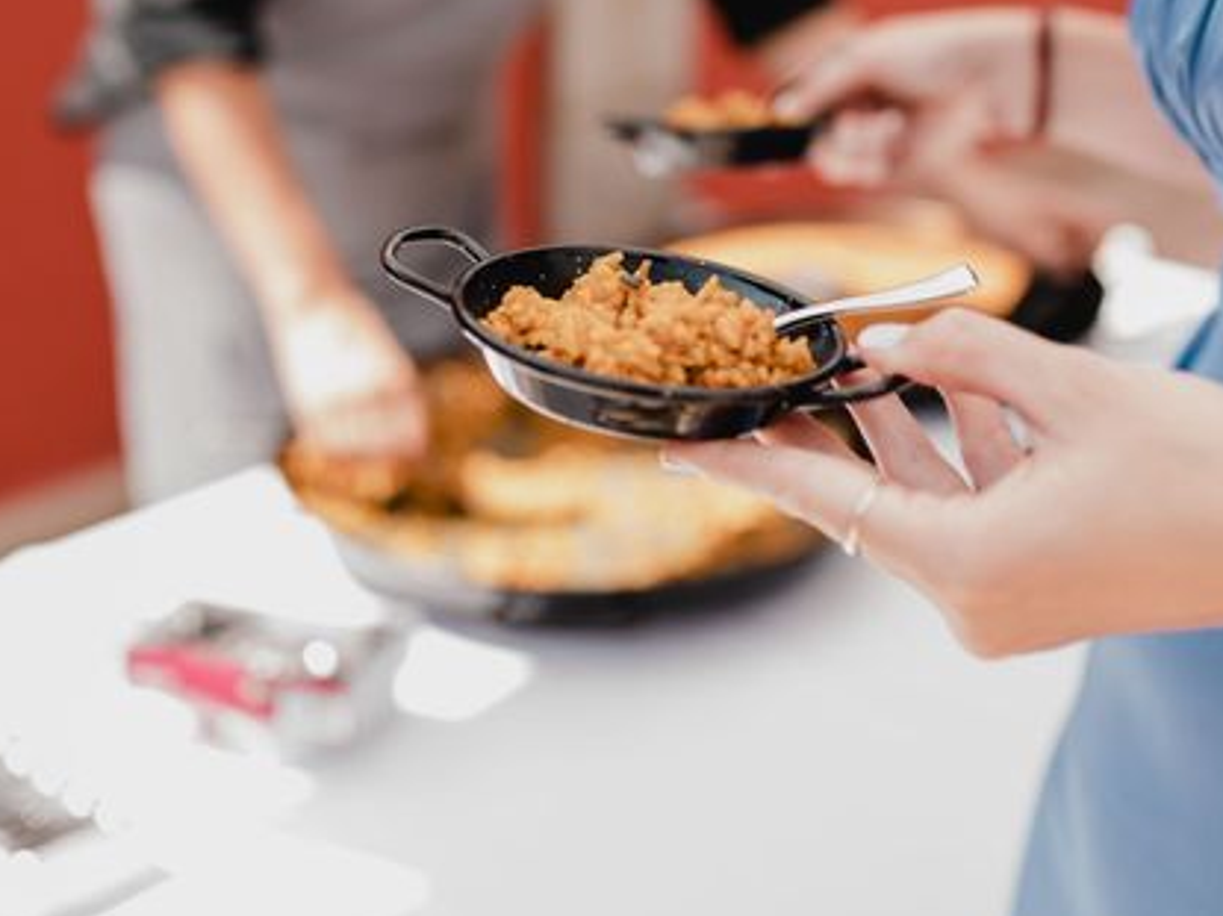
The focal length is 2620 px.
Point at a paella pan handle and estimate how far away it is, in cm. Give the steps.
Pixel: (850, 393)
Edges: (791, 407), (909, 378)
Apparent span = sqrt((909 - 791)**2 + (407 - 378)**2) = 122 px
Actual span ~ 3.5 cm
Distance = focal length * actual span / apparent span = 2620 * 3.5 / 122 = 75.2 cm
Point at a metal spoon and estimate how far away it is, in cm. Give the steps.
Pixel: (885, 298)
Edges: (776, 322), (976, 278)
Apparent span = sqrt((976 - 776)**2 + (322 - 278)**2) = 205 px
Actual span ~ 6.1 cm
Distance = focal length * actual span / apparent span = 2620 * 6.1 / 205 = 78.0 cm
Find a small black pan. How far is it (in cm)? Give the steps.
Pixel: (614, 390)
Edges: (384, 266), (897, 390)
Apparent span = sqrt((897 - 384)**2 + (390 - 266)**2) = 528 px
Actual span ~ 15.5 cm
Distance = focal length * actual span / apparent span = 2620 * 15.5 / 528 = 76.9 cm
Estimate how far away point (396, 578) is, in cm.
112.0
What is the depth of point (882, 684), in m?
1.116
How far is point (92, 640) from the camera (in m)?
1.106
